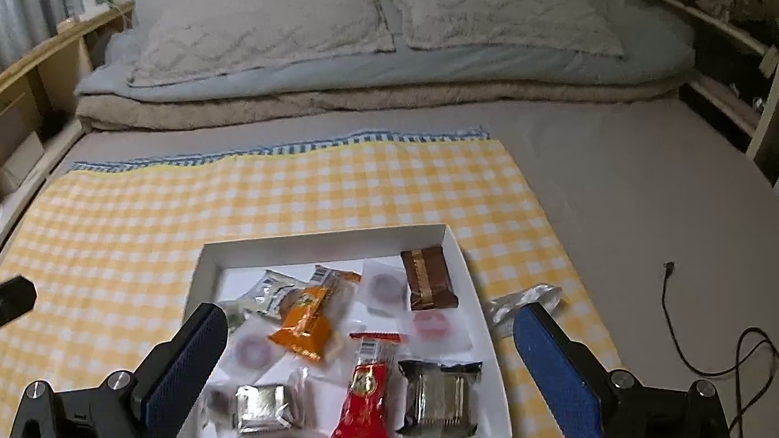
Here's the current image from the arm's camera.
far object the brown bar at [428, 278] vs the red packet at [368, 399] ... The brown bar.
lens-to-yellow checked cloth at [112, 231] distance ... 484 mm.
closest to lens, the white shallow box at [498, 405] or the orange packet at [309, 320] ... The white shallow box.
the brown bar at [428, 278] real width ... 50 mm.
